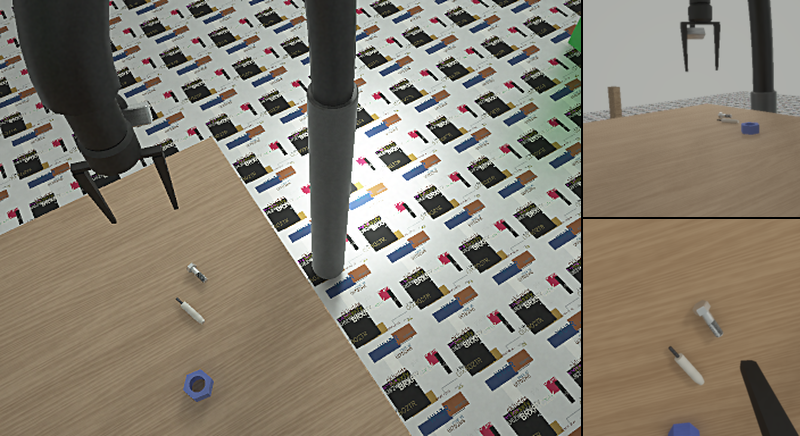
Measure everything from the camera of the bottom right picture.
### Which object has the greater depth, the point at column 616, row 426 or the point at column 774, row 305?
the point at column 616, row 426

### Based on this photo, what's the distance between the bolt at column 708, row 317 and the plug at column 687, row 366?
56mm

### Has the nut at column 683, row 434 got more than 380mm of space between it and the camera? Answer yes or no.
no

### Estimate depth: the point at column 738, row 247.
200mm

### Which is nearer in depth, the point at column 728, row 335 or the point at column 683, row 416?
the point at column 728, row 335

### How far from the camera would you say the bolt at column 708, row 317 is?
219mm

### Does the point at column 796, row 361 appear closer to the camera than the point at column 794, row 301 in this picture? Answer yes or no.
no

